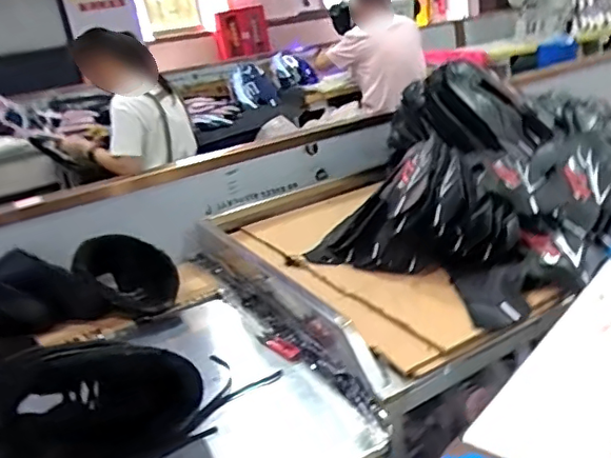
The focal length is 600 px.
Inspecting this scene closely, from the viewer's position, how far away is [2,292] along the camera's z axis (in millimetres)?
979

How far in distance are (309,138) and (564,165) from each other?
527 mm

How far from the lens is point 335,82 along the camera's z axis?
2.802m

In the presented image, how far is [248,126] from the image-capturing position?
2.538 meters

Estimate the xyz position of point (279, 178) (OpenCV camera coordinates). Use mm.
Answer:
(-53, -107, 1270)

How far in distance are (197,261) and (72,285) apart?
0.722ft

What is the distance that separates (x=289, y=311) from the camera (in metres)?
0.891

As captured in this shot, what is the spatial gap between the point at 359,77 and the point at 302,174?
4.838 ft

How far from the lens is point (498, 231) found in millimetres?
816

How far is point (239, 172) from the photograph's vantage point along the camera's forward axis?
122.3cm

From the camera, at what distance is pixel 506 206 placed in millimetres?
846

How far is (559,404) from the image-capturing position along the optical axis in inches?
14.47

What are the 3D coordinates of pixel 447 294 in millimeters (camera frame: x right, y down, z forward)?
(197, 91, 821)

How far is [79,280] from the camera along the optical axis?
1.031 meters

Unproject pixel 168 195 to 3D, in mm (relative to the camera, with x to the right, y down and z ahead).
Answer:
(-264, -66, 1189)

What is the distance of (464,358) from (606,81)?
52.68 inches

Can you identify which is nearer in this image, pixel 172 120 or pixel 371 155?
pixel 371 155

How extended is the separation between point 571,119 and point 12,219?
112.4 centimetres

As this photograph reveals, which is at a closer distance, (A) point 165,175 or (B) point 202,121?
(A) point 165,175

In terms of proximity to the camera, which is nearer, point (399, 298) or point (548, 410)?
point (548, 410)

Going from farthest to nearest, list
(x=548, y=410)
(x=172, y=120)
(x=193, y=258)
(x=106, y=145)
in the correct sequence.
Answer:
(x=106, y=145), (x=172, y=120), (x=193, y=258), (x=548, y=410)

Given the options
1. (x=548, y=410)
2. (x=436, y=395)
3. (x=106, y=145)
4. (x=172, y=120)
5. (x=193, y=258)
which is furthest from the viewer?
(x=106, y=145)

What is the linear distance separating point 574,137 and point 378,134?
43.2 centimetres
